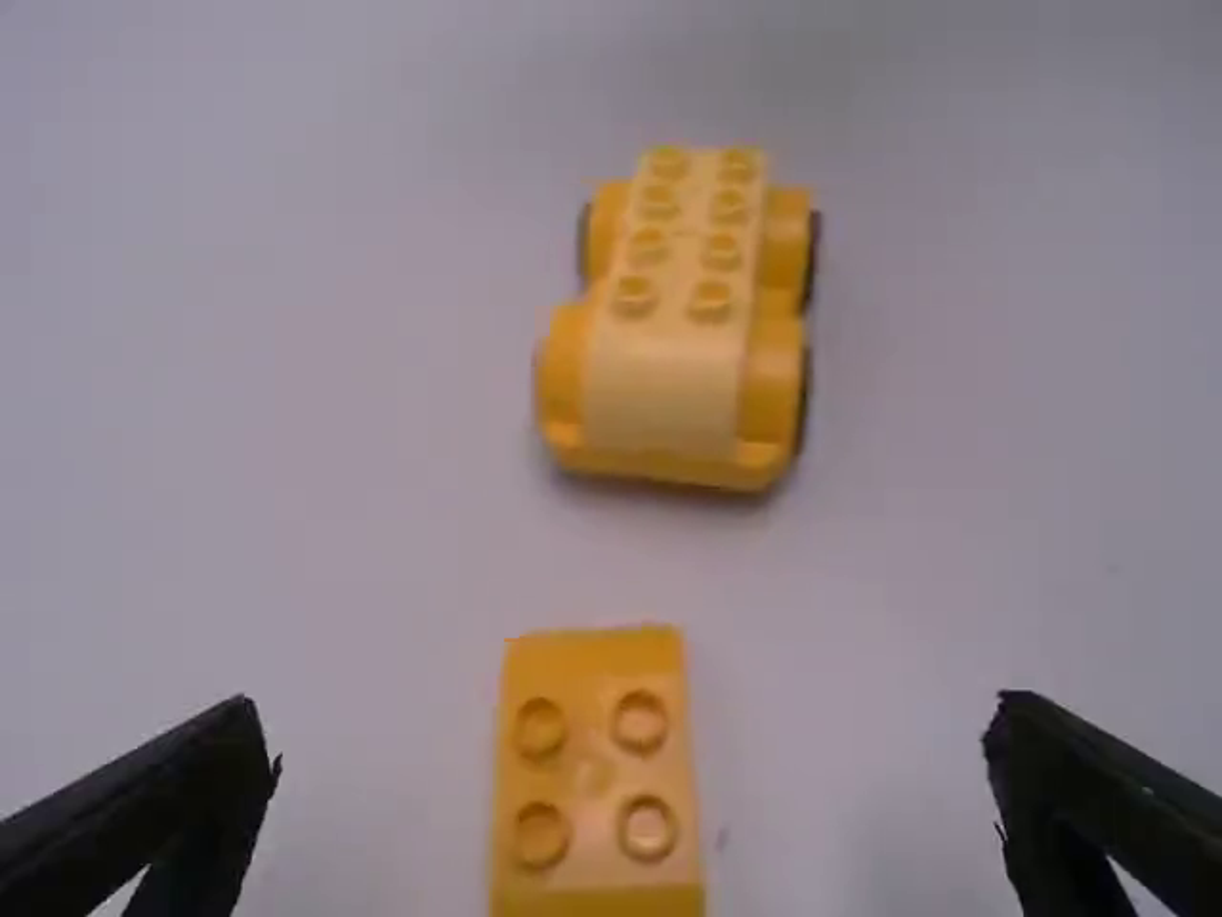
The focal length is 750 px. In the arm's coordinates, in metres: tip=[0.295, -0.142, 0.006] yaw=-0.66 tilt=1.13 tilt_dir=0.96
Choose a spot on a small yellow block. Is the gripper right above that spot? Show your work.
Small yellow block: pixel (594, 774)
Going straight down, the gripper lands at: (650, 793)
Gap right in the image ≈ -0.009 m
Gap up in the image ≈ 0.003 m
Image right, in the arm's axes = (cos(yaw), sin(yaw)) = (cos(-0.66), sin(-0.66)) = (0.790, -0.613)
Image up, in the arm's axes = (-sin(yaw), cos(yaw)) = (0.613, 0.790)
Move = gap right × image right + gap up × image up = -0.009 × (0.790, -0.613) + 0.003 × (0.613, 0.790) = (-0.005, 0.008) m
New position = tip + move = (0.295, -0.142) + (-0.005, 0.008) = (0.290, -0.134) m
Length of the move = √((-0.005)² + 0.008²) = 0.009 m
Lined up (within 0.02 m)? 0.009 < 0.02, so yes
